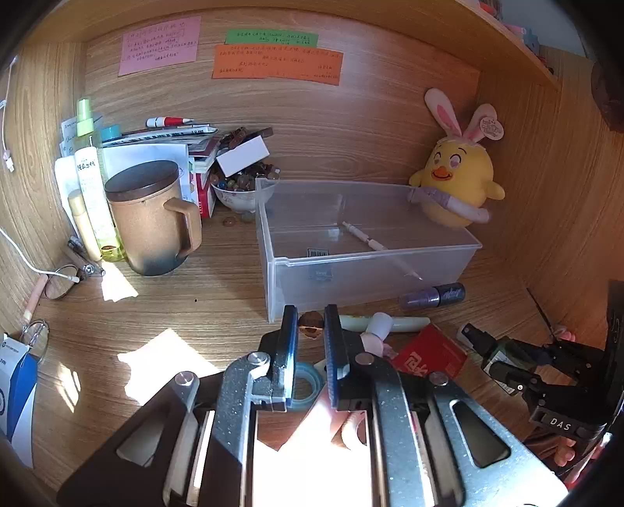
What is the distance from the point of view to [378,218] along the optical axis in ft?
1.239

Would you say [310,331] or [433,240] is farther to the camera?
[433,240]

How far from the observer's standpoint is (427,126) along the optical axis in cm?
40.3

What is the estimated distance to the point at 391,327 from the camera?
0.646 feet

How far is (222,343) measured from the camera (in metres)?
0.195

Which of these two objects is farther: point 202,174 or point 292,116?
point 292,116

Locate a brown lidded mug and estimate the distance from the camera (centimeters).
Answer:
[152,218], 19.6 centimeters

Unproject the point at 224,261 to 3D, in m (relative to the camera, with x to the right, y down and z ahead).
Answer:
(-0.106, 0.012, 0.277)

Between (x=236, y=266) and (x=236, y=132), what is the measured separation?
0.203 m

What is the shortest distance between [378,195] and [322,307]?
0.662 feet

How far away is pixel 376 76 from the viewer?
0.328 metres

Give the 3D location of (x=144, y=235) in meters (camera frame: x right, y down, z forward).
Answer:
(-0.171, -0.017, 0.201)

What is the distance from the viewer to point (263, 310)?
0.231 m

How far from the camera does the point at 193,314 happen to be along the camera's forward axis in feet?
0.698

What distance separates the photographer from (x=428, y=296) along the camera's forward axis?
241mm

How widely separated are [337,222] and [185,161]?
23.3 cm

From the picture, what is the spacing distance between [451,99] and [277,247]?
0.464m

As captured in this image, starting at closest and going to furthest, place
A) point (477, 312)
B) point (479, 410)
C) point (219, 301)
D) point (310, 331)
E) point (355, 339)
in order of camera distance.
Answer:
point (479, 410), point (355, 339), point (310, 331), point (219, 301), point (477, 312)

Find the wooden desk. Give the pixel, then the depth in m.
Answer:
(187, 312), 0.212 m
